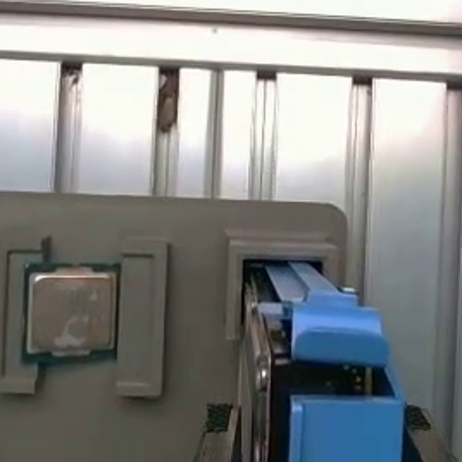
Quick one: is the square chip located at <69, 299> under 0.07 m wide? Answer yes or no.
Yes.
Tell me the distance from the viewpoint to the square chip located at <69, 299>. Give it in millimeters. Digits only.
259
